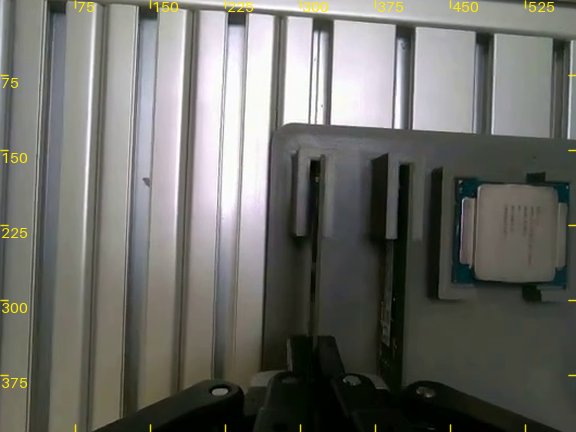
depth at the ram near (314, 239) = 18.3 cm
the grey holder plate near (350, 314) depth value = 18.8 cm
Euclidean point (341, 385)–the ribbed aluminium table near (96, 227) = 13.5 cm
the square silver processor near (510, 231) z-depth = 18.3 cm
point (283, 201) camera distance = 18.7 cm
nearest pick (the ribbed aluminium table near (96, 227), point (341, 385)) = point (341, 385)
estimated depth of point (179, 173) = 19.3 cm
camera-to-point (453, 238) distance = 18.4 cm
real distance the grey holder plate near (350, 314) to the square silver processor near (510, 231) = 7.7 cm
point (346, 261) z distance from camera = 18.8 cm
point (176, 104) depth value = 19.3 cm
